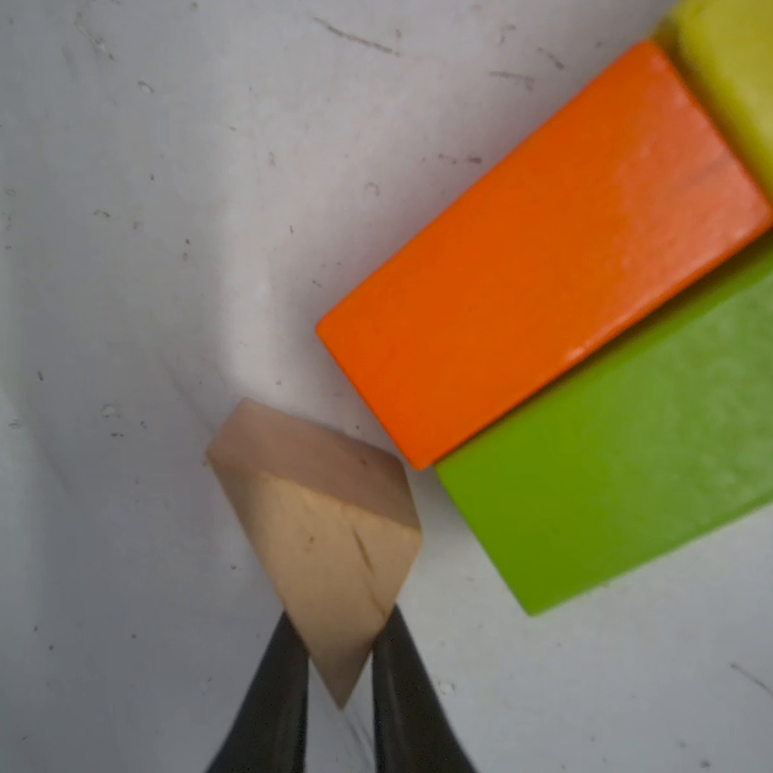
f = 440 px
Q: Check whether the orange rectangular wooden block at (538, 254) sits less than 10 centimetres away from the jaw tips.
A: Yes.
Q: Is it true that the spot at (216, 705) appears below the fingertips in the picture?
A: Yes.
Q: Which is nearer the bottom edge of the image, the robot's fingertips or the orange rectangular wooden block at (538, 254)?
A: The robot's fingertips.
